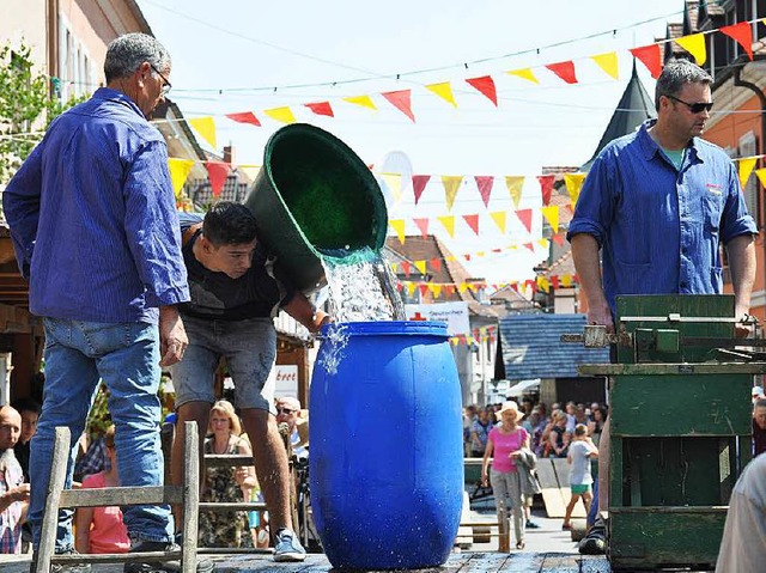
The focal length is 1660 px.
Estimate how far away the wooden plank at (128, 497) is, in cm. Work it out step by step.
Opposite edges: (60, 497), (183, 494)
Real size ≈ 40.5 cm
Size in pixels = √((183 - 60)² + (497 - 494)²) = 123 px
Depth = focal length · real size / size in pixels = 1660 · 40.5 / 123 = 546.6 cm
